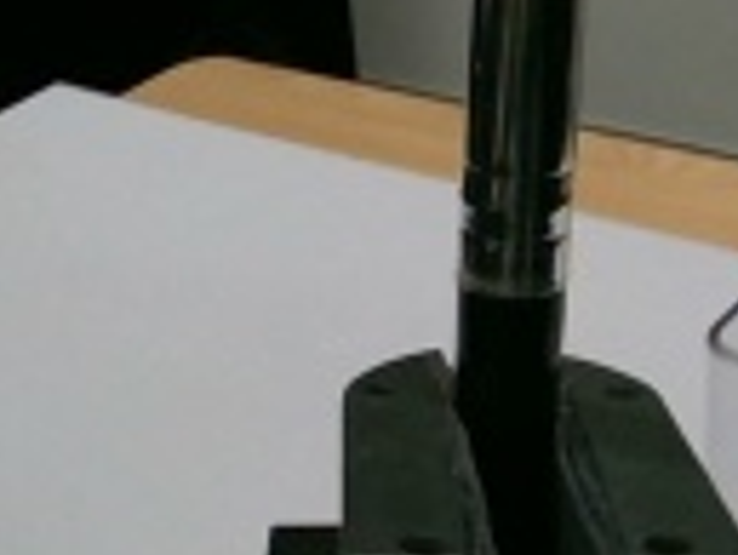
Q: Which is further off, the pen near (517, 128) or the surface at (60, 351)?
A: the surface at (60, 351)
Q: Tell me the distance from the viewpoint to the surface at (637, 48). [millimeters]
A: ~1608 mm
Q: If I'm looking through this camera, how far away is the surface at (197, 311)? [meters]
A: ~0.448 m
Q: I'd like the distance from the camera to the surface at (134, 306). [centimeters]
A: ~45.9 cm
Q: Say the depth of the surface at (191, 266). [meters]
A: ~0.478 m
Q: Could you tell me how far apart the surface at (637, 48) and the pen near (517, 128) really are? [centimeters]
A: ~158.1 cm
